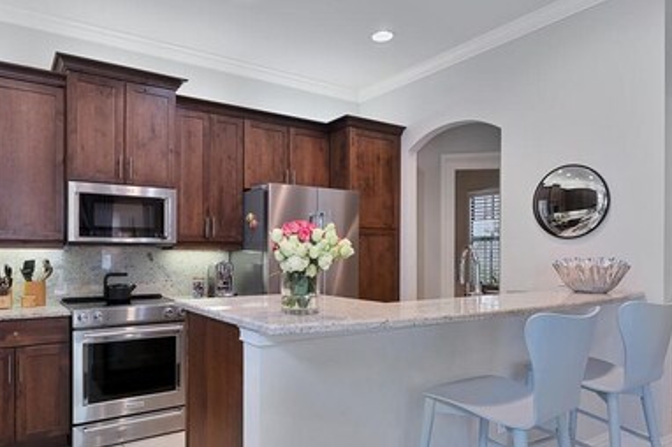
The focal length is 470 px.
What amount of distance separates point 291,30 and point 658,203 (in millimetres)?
2868

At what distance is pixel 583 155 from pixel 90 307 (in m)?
3.53

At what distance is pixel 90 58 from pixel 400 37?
2474mm

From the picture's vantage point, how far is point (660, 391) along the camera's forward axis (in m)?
3.10

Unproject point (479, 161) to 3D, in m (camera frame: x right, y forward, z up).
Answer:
(1.56, 5.45, 0.67)

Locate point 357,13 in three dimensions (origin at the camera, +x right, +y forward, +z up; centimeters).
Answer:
(14, 368, 156)

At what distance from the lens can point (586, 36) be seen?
3476 millimetres

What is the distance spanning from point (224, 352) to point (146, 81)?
2492mm

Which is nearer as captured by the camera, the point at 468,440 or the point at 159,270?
the point at 468,440

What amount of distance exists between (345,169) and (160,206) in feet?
5.90

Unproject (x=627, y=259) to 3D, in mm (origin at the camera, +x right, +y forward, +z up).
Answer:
(1827, 3150, -246)

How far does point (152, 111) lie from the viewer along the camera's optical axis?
354 cm

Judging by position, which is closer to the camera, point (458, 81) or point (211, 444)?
point (211, 444)

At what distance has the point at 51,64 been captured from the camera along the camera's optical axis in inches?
138

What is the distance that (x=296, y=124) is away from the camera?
4519 mm

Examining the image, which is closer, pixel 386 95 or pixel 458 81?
pixel 458 81

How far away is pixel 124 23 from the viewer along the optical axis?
3.69 m

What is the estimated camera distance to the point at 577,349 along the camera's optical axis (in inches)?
70.7

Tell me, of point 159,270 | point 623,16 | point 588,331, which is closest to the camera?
point 588,331

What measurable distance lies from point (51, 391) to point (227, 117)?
2.55 m

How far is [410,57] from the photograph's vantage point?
4.52 m

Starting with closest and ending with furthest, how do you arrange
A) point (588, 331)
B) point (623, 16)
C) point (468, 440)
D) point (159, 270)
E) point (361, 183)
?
point (588, 331), point (468, 440), point (623, 16), point (159, 270), point (361, 183)

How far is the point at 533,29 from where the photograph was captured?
3.78 meters
